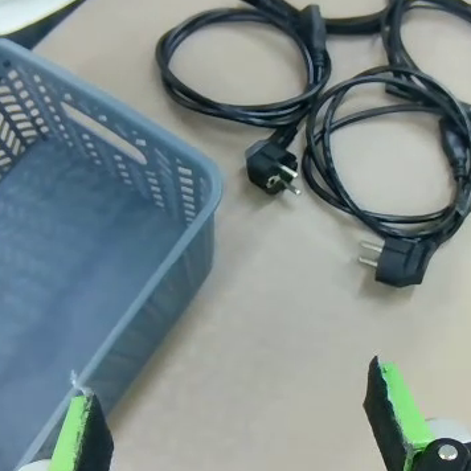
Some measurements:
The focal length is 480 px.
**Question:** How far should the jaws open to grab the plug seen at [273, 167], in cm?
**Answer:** 4.1 centimeters.

